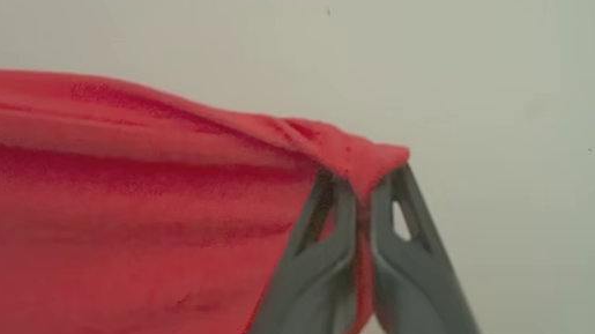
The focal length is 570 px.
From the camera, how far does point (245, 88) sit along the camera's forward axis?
0.26m

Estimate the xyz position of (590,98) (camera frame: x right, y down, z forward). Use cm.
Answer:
(13.8, -3.2, 25.0)

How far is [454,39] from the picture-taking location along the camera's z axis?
25.1 centimetres

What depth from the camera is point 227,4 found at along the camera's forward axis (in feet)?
0.86

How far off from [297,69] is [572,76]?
0.13m

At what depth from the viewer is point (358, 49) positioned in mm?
257

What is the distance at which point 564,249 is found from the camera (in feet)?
0.87

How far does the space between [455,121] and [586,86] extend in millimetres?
65

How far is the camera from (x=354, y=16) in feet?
0.84

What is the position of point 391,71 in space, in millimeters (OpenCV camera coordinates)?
(43, -44, 256)

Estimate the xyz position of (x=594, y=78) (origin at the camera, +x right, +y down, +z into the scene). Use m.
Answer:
(0.139, -0.042, 0.248)

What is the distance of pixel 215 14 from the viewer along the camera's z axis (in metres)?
0.26

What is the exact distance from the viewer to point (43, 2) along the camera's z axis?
0.925 ft

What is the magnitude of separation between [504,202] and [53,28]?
8.77 inches

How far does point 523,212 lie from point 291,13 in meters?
0.14

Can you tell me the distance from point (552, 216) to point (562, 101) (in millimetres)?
57

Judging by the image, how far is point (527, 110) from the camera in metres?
0.25
